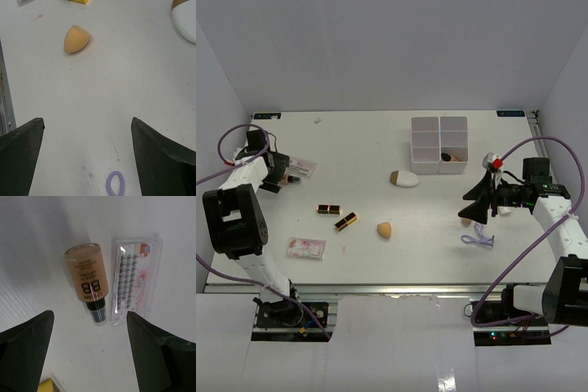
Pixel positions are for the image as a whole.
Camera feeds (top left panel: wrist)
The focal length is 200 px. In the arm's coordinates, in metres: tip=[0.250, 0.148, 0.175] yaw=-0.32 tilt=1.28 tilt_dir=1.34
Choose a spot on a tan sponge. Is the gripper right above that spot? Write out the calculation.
Tan sponge: pixel (76, 38)
Going straight down, the gripper lands at: (119, 152)
Offset right in the picture ≈ -0.065 m
Offset up in the picture ≈ 0.192 m
Picture right, in the arm's axes = (cos(yaw), sin(yaw)) = (cos(-0.32), sin(-0.32)) = (0.949, -0.315)
Picture up, in the arm's axes = (-sin(yaw), cos(yaw)) = (0.315, 0.949)
Move = offset right × picture right + offset up × picture up = -0.065 × (0.949, -0.315) + 0.192 × (0.315, 0.949) = (-0.001, 0.203) m
New position = tip + move = (0.250, 0.148) + (-0.001, 0.203) = (0.249, 0.351) m
Distance to move = √((-0.001)² + 0.203²) = 0.203 m
Lined up (within 0.02 m)? 0.203 ≥ 0.02, so no
